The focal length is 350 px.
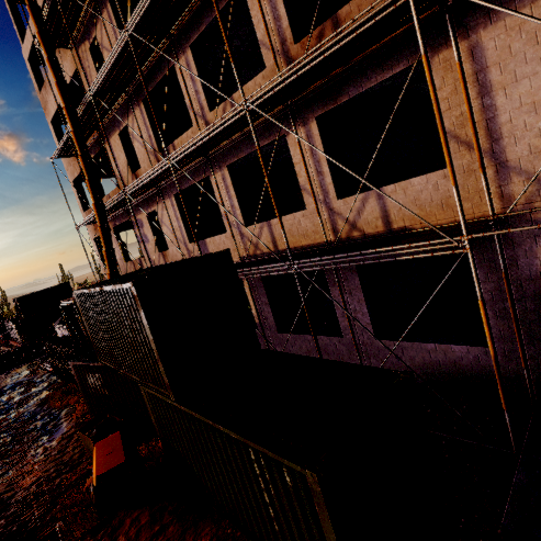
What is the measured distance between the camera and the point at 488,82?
6.30 m

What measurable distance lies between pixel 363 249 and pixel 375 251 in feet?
1.89

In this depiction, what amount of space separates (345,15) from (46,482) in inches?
576

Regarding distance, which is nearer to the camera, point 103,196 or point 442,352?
point 442,352

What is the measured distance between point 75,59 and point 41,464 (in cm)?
1776

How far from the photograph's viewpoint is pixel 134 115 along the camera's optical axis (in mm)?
14593

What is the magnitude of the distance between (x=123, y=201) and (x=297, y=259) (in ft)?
36.2

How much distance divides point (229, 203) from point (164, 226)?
17.3 ft

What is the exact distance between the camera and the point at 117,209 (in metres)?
18.1

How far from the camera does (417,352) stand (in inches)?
358

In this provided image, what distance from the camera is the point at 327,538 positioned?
448 centimetres

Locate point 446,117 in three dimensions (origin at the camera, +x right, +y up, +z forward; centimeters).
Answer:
(347, 303, 694)

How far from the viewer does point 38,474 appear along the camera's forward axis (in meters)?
11.0

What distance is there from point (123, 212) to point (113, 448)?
527 inches

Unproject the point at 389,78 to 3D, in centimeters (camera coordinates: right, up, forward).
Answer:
(255, 416, 754)

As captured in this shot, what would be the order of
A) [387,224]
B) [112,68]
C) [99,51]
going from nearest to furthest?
[387,224], [112,68], [99,51]

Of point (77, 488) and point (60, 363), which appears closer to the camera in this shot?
point (77, 488)

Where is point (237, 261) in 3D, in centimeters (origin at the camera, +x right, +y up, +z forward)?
(-122, 34, 1281)

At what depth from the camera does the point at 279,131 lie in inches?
380

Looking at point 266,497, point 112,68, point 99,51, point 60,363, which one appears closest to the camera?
point 266,497

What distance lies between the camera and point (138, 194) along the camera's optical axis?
15.8 m

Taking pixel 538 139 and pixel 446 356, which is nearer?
pixel 538 139

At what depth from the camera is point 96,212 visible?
47.4ft
